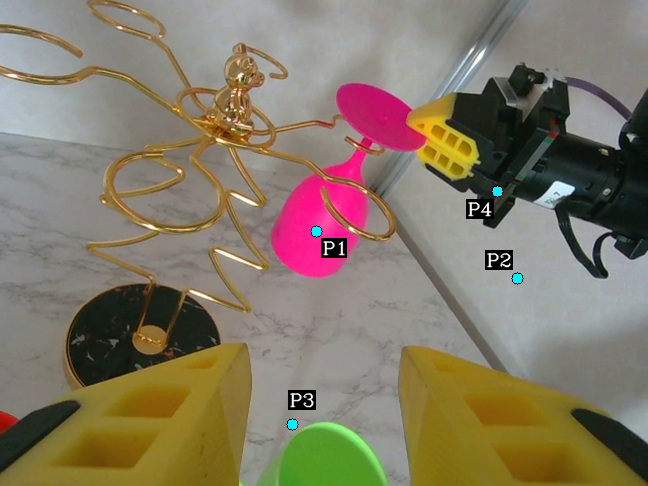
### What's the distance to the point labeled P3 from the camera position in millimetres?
About 448 millimetres.

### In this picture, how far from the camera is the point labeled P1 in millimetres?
About 350 millimetres.

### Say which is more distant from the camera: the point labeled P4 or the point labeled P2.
The point labeled P2.

